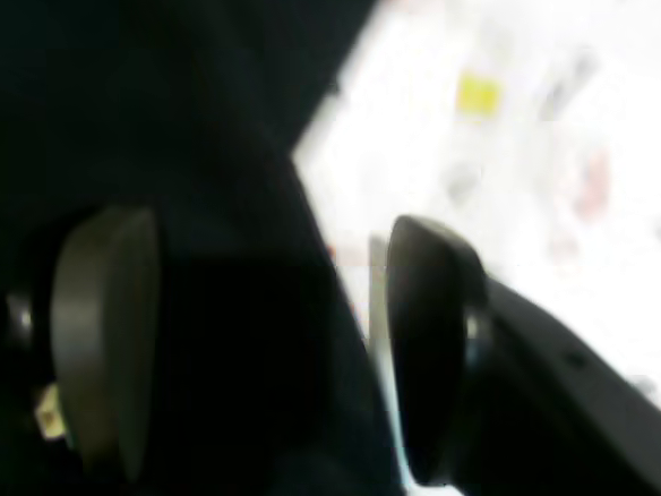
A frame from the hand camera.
How much further away from here is the spot at pixel x=644, y=11 than the spot at pixel x=187, y=107 (cm)? Roughly is fine. Don't use digits.
Answer: two centimetres
Check which of the spot at pixel x=194, y=94 and the spot at pixel x=587, y=193 is farther from the camera.
Answer: the spot at pixel x=587, y=193
Estimate the distance that separates the spot at pixel x=348, y=490 and the spot at pixel x=644, y=11. Report lengths in cm. Roughly is fine. Don't use digits.
Answer: twelve centimetres
Determine whether the spot at pixel x=564, y=135 is positioned farther from the camera than the spot at pixel x=185, y=178. Answer yes or no.
Answer: yes
Please tell me the depth of the spot at pixel x=348, y=490 as seen from the camera. Report lengths in cm. Roughly is fine. Don't use digits.
Answer: twelve centimetres
How far is the spot at pixel x=194, y=94 from the spot at pixel x=587, y=193 (cm)? Roughly is fine. Don't use digits.
Answer: nine centimetres
